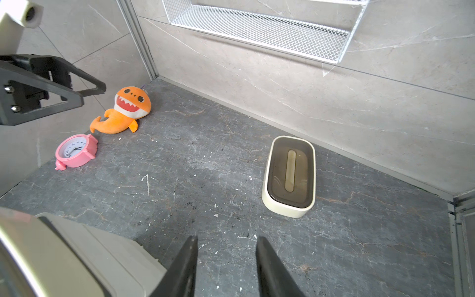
I want to know how far the orange shark plush is from the camera. Say it as you would aloud.
fifty-nine centimetres
What's the depth of the brown lid in this frame? Say it as you would aloud.
forty-three centimetres
Next: overall length of the brown lid. Say it as you would aloud.
eighteen centimetres
Quick check: width of the brown lid? Say it as you would aloud.
eleven centimetres
